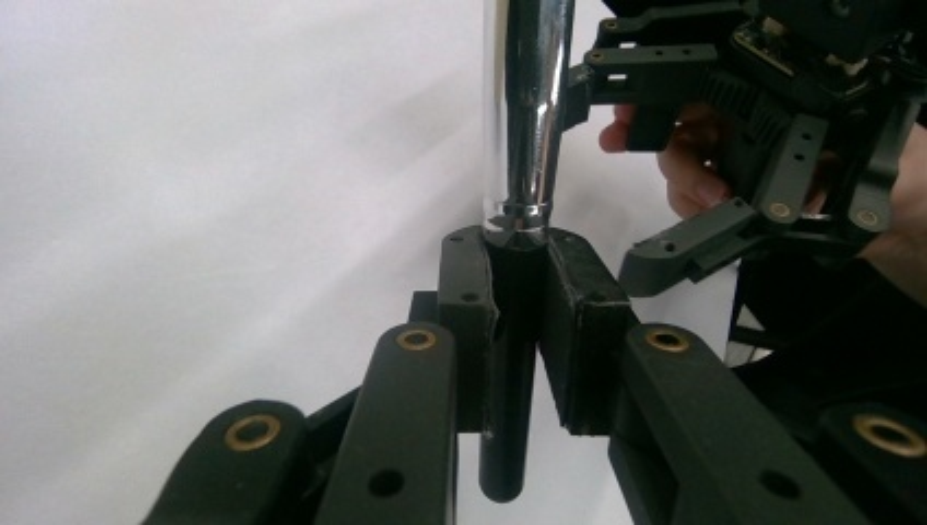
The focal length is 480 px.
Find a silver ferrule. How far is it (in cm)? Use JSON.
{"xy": [530, 25], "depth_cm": 7.8}
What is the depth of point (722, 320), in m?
0.319
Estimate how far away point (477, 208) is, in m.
0.240
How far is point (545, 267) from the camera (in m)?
0.097
